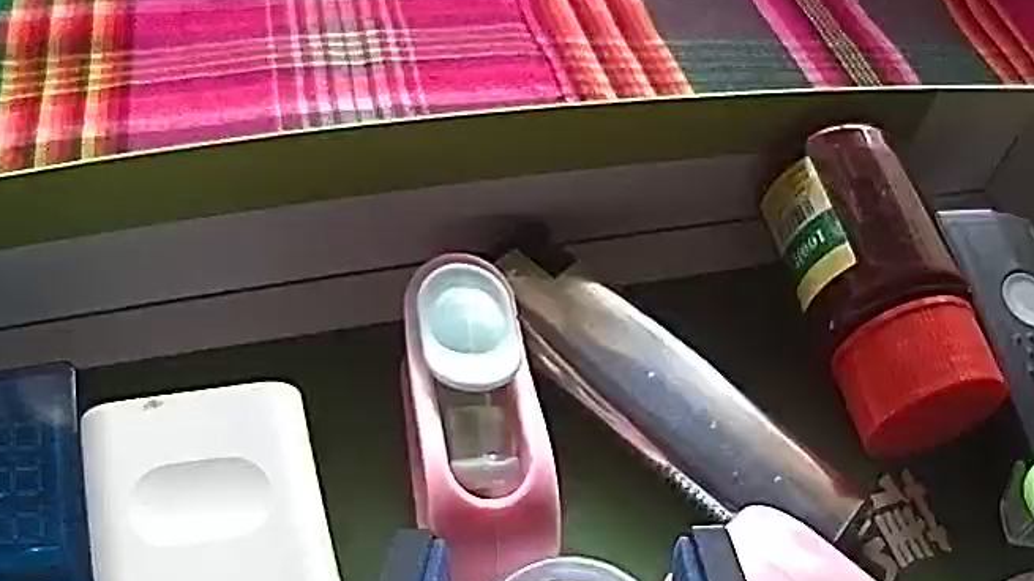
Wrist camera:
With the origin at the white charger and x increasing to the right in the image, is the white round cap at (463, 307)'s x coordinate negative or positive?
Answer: positive
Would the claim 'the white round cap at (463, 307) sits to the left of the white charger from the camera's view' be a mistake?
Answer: yes
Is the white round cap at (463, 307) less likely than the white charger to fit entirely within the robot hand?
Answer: no
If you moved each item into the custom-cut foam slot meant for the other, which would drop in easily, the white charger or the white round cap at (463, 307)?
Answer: the white round cap
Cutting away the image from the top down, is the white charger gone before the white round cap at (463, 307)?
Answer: no
